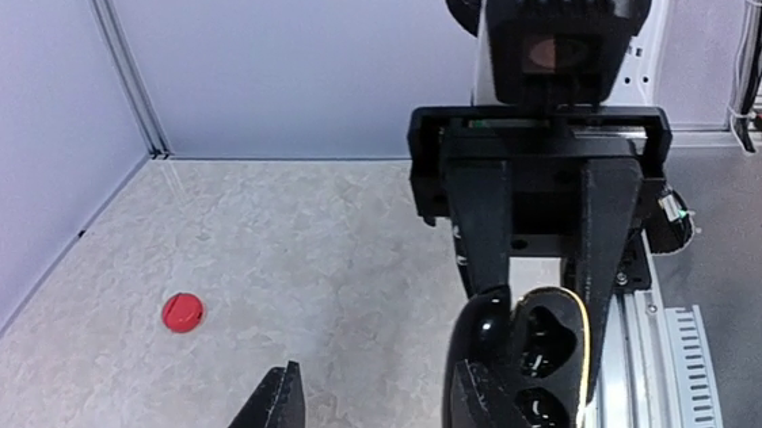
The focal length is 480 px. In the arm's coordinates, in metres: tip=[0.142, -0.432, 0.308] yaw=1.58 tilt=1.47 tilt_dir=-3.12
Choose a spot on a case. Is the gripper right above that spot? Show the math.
Case: at (538, 366)
Going straight down, the gripper lands: below the picture
Offset right in the picture ≈ 0.040 m
Offset up in the picture ≈ 0.014 m
Picture right, in the arm's axes = (cos(yaw), sin(yaw)) = (cos(1.58), sin(1.58)) = (-0.009, 1.000)
Picture up, in the arm's axes = (-sin(yaw), cos(yaw)) = (-1.000, -0.009)
Move = offset right · picture right + offset up · picture up = 0.040 · (-0.009, 1.000) + 0.014 · (-1.000, -0.009) = (-0.014, 0.040) m
Goal = tip + move = (0.142, -0.432) + (-0.014, 0.040) = (0.128, -0.392) m
Length of the move = √((-0.014)² + 0.040²) = 0.042 m
Lined up (within 0.02 m)? 0.042 ≥ 0.02, so no
